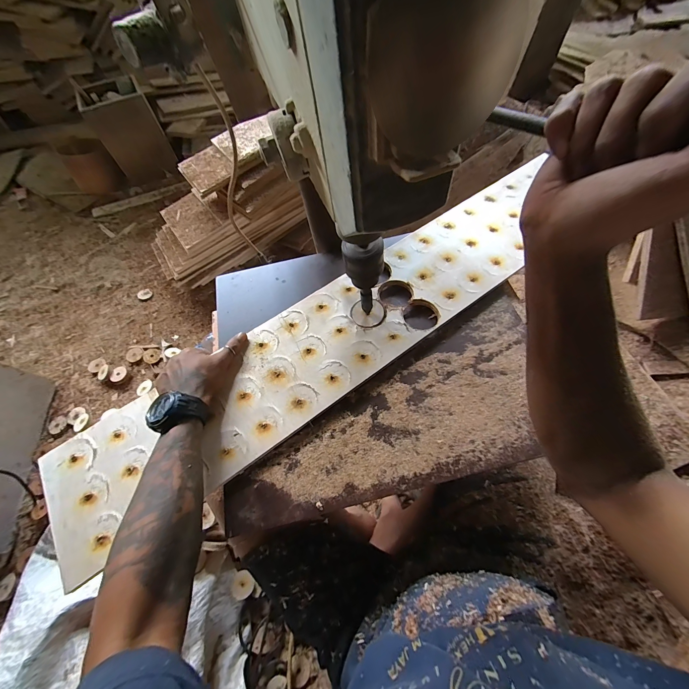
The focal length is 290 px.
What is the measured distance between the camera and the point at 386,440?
399 millimetres

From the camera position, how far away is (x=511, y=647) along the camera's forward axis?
0.800ft

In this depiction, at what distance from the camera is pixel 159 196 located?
1.387 metres

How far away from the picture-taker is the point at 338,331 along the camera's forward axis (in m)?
0.466

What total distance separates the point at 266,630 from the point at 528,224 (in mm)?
936

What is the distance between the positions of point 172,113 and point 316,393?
1.704 metres

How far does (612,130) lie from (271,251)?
1165 mm

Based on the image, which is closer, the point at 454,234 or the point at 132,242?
the point at 454,234

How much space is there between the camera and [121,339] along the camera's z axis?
1.037 m

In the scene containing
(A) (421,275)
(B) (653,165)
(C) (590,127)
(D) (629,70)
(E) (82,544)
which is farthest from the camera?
(D) (629,70)

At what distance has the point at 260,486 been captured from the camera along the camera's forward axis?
1.258 feet

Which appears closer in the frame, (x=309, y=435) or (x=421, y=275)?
(x=309, y=435)

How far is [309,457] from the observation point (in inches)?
15.55

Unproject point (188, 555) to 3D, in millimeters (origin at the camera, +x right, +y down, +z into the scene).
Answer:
(-149, 202, 278)

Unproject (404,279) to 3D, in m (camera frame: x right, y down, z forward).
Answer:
(0.105, -0.114, 0.505)

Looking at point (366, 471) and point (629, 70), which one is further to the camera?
point (629, 70)

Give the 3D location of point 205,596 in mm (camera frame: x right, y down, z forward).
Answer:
(-302, 548, 631)

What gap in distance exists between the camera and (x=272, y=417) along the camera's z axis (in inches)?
16.13

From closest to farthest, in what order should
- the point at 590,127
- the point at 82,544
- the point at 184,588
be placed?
1. the point at 590,127
2. the point at 184,588
3. the point at 82,544

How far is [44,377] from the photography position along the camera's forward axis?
94.1cm

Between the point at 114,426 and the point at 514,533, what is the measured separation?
2.002 feet

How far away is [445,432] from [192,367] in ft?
1.191

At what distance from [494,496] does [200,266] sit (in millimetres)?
1068
